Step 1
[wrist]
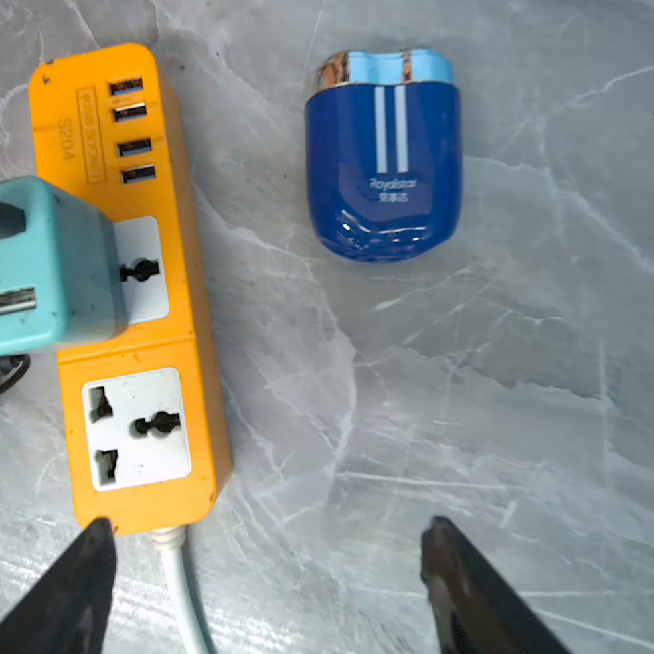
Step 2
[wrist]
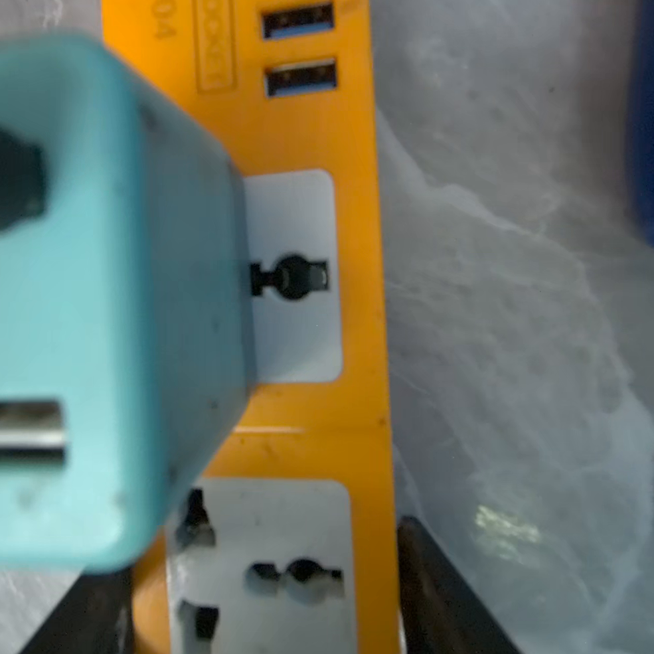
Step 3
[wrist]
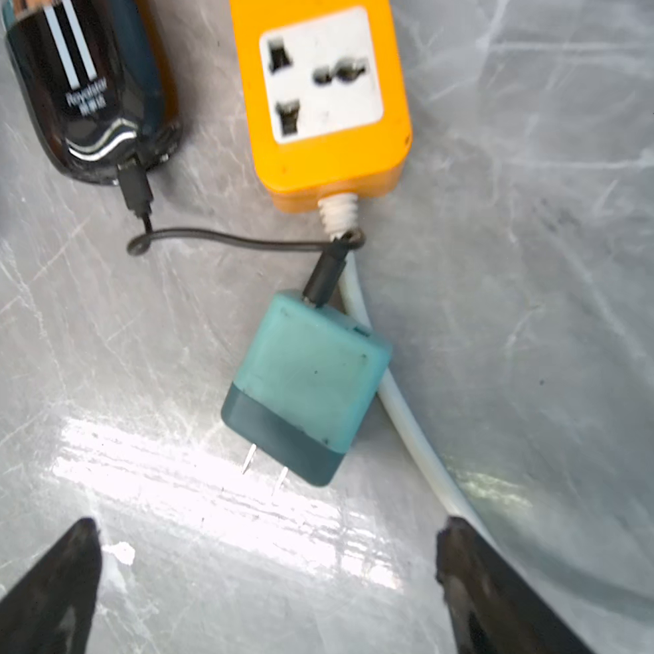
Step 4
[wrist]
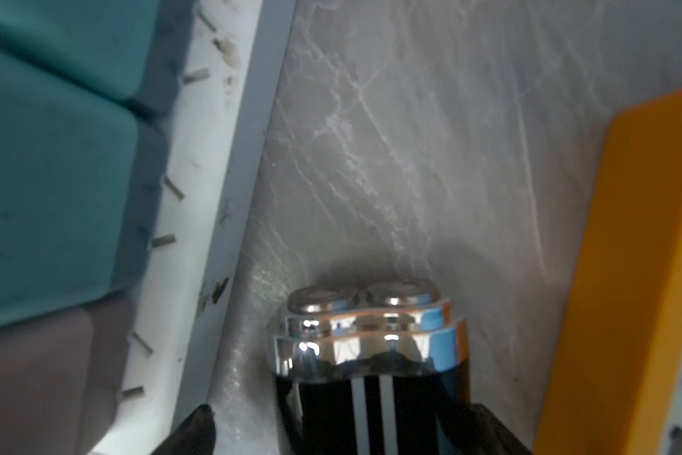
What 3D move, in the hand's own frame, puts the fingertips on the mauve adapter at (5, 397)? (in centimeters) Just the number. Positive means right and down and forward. [-6.1, -4.0, -2.5]
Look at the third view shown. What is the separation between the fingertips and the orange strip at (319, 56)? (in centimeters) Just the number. 12.7
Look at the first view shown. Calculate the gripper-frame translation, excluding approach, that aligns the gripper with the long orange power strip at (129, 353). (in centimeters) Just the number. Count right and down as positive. [-4.9, -0.1]
